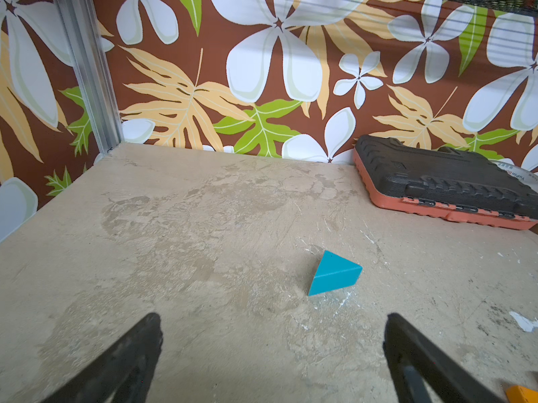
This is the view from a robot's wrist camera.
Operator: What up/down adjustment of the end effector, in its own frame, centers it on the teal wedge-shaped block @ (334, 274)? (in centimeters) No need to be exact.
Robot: down: 8 cm
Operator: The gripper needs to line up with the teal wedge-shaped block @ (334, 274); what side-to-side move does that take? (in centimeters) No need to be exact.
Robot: right: 6 cm
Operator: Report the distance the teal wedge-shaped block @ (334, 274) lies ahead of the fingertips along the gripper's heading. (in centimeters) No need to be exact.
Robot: 11 cm
